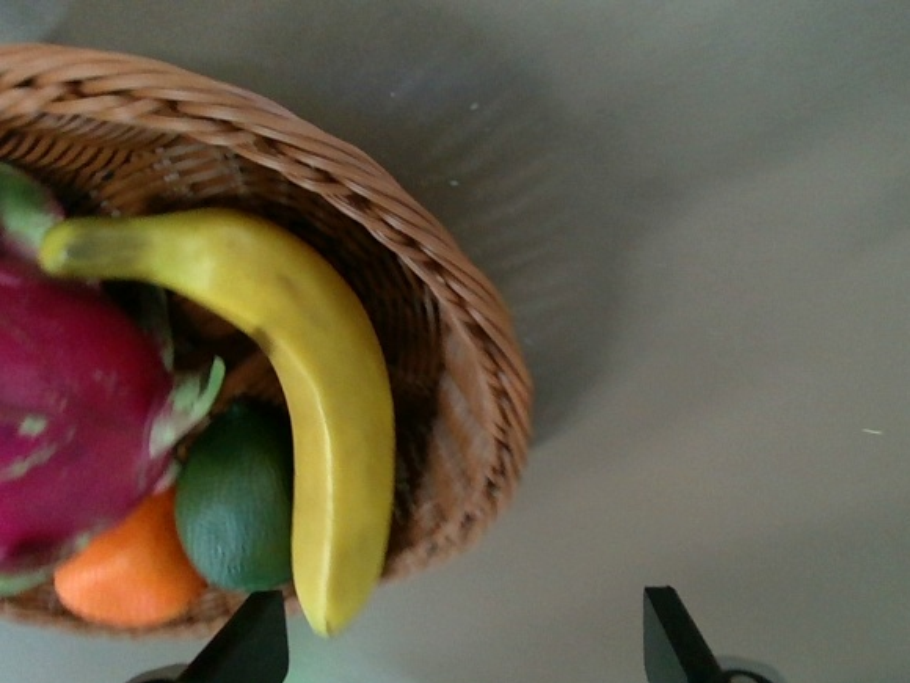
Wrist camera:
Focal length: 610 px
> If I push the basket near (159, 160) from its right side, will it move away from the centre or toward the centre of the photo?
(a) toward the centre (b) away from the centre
(b) away from the centre
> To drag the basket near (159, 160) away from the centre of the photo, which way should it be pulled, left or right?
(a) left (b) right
(a) left
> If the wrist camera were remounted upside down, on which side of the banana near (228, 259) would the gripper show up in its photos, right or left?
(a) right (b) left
(b) left
